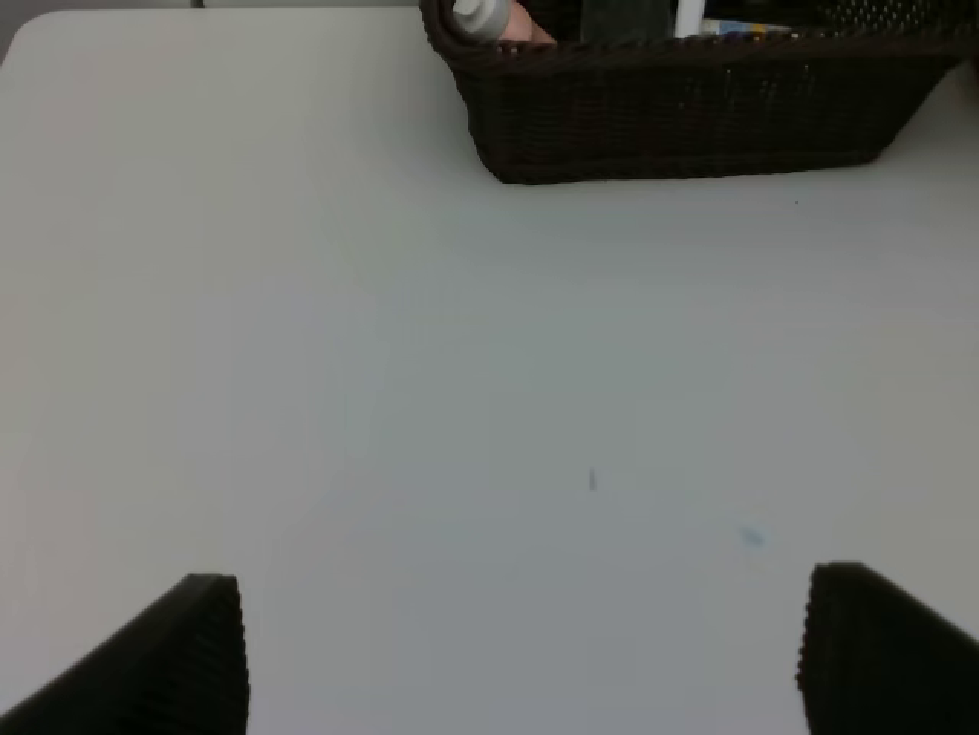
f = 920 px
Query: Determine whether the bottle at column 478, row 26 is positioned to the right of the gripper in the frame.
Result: no
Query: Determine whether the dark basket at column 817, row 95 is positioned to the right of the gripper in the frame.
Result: yes
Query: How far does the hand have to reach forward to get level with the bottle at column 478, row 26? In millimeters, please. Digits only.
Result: 345
